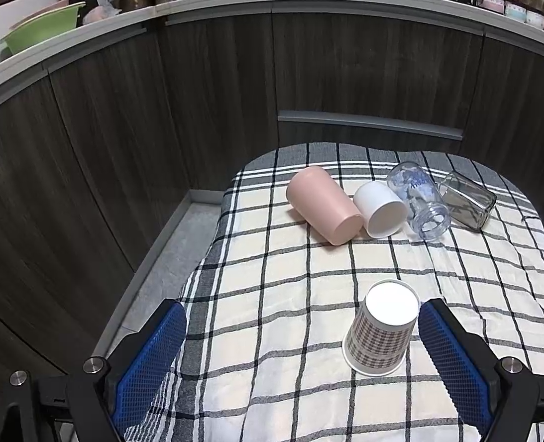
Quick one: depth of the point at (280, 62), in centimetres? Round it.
About 79 cm
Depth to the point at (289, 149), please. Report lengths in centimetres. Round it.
About 63 cm
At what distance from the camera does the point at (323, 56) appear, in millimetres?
About 749 mm
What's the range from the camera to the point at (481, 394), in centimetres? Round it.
About 6 cm
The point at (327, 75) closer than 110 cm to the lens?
Yes
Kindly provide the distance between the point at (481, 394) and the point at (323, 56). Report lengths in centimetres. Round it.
About 86 cm
